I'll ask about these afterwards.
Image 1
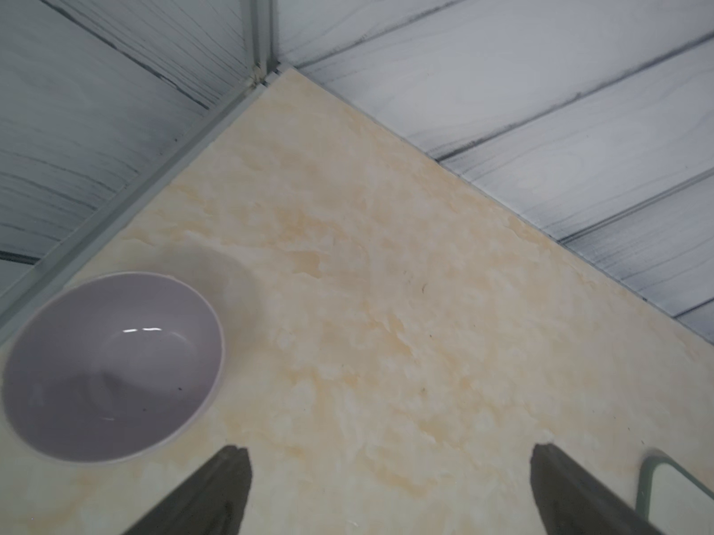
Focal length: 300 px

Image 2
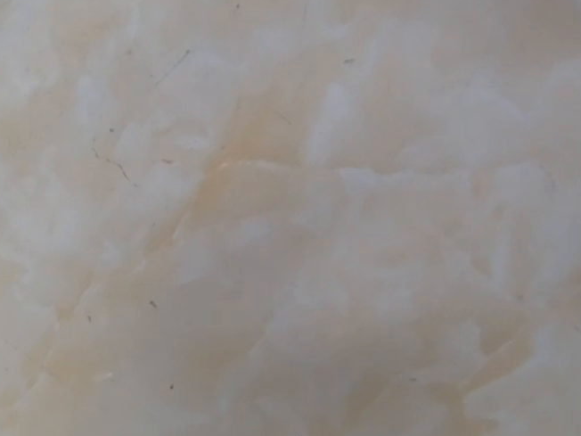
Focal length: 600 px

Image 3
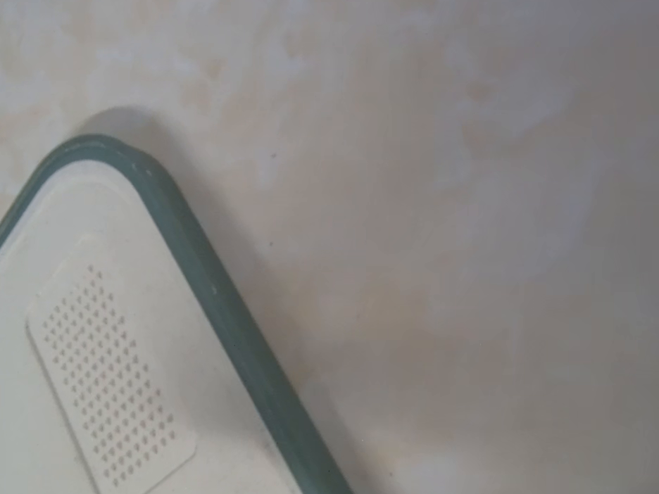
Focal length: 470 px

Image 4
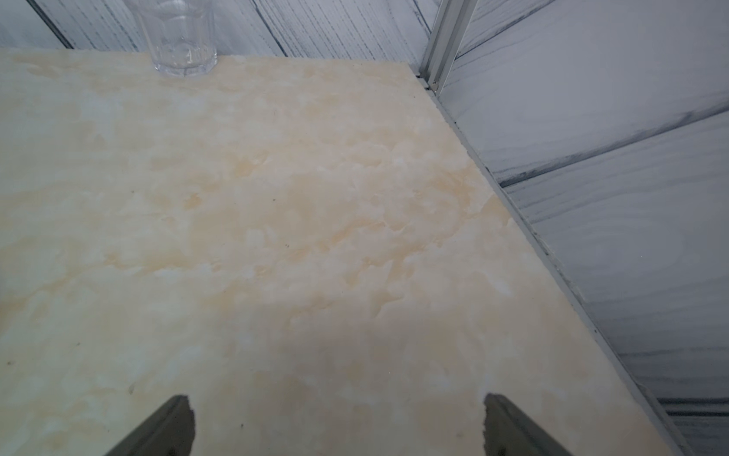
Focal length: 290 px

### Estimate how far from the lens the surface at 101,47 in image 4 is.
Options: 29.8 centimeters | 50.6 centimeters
29.8 centimeters

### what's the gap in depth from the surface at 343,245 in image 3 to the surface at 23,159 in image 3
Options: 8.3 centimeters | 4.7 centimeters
4.7 centimeters

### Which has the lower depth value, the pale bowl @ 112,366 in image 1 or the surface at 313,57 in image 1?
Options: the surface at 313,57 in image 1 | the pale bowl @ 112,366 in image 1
the pale bowl @ 112,366 in image 1

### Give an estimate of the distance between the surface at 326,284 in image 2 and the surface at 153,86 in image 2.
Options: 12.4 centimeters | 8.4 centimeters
8.4 centimeters

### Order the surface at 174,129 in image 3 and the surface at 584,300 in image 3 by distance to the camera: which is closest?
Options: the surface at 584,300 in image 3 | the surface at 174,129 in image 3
the surface at 584,300 in image 3

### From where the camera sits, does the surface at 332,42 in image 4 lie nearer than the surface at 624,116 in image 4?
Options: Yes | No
No

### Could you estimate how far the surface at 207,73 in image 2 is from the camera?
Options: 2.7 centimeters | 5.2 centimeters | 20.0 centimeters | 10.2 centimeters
20.0 centimeters

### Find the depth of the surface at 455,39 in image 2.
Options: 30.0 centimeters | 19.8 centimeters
19.8 centimeters

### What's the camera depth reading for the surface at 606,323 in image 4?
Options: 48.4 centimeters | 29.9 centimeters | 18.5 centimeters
29.9 centimeters

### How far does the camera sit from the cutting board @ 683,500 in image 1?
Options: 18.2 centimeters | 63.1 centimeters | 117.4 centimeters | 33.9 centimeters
33.9 centimeters

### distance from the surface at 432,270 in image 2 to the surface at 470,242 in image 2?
1.3 centimeters.

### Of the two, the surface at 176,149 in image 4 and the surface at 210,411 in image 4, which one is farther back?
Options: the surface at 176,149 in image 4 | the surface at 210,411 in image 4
the surface at 176,149 in image 4

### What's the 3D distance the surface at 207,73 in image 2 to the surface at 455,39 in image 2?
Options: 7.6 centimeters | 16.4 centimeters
7.6 centimeters

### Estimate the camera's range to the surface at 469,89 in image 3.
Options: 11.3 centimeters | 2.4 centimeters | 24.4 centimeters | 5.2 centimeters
11.3 centimeters

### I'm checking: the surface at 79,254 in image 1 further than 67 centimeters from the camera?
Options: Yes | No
No

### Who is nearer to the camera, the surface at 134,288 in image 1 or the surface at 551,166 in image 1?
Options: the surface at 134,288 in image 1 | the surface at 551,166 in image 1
the surface at 134,288 in image 1

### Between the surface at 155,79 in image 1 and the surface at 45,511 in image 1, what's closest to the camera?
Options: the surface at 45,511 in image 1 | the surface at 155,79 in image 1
the surface at 45,511 in image 1

